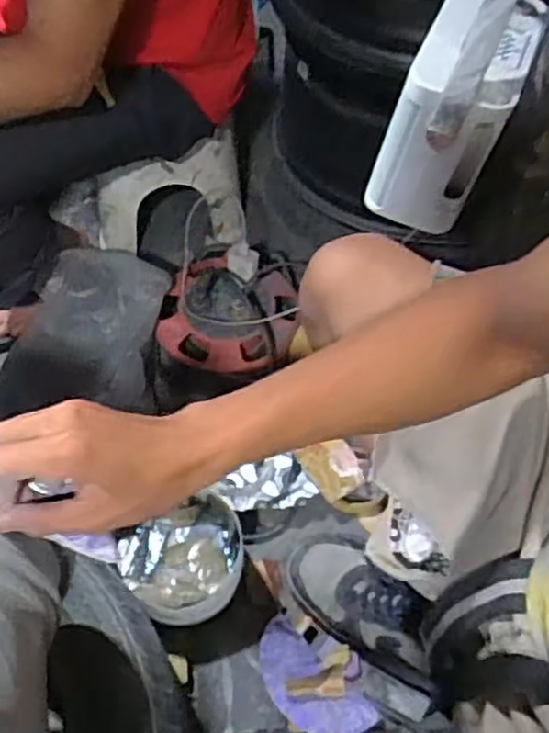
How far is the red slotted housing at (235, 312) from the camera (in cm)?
96.0
